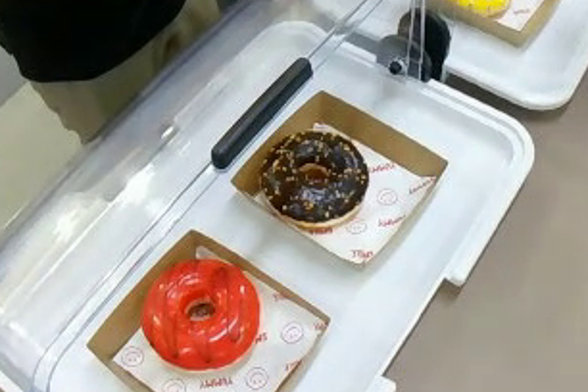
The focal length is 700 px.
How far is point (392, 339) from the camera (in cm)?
53.0
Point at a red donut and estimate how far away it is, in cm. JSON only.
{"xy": [202, 306], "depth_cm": 52.0}
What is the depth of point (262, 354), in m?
0.515
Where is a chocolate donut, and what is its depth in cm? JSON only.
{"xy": [312, 175], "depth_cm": 59.5}
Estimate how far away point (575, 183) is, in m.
0.640
